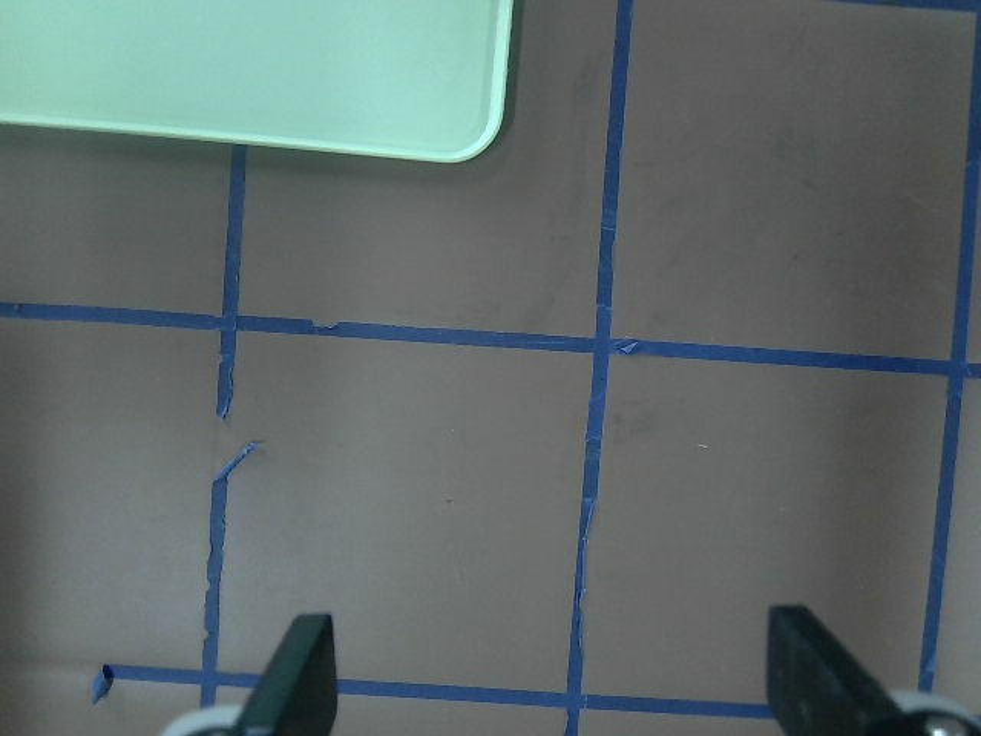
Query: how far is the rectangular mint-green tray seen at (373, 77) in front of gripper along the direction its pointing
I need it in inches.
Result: 12.5
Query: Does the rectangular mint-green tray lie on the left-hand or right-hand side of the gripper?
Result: left
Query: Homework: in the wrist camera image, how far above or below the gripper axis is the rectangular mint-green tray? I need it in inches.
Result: up: 8.4
